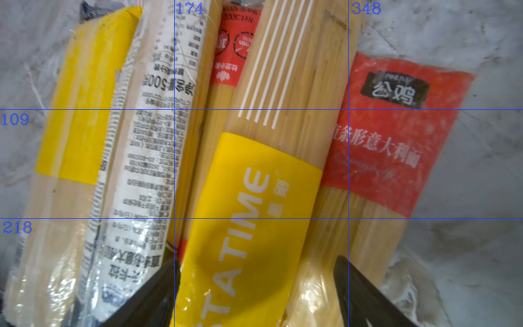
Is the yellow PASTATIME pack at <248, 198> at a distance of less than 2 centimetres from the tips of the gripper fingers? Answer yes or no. No
